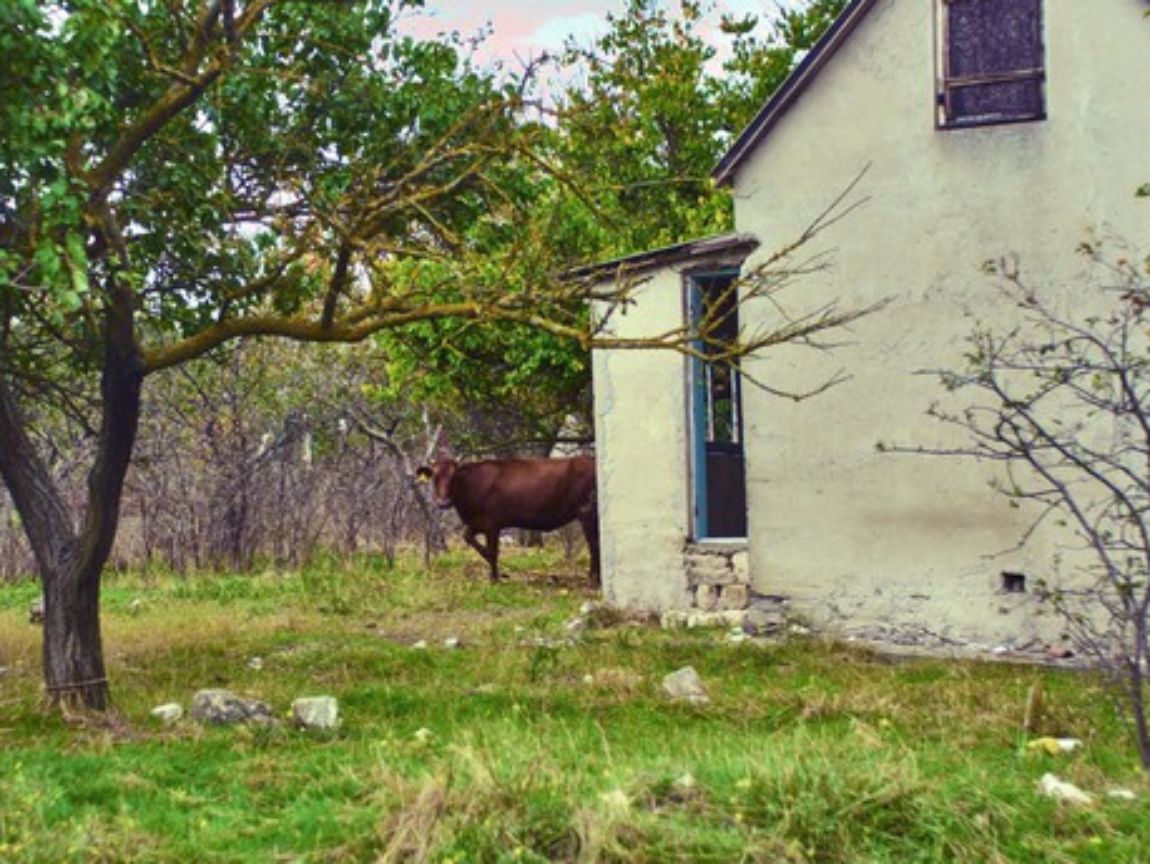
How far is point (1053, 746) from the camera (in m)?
7.129
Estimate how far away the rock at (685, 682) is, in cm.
892.2
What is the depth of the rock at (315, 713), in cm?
797.7
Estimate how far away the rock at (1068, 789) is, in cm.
573.4
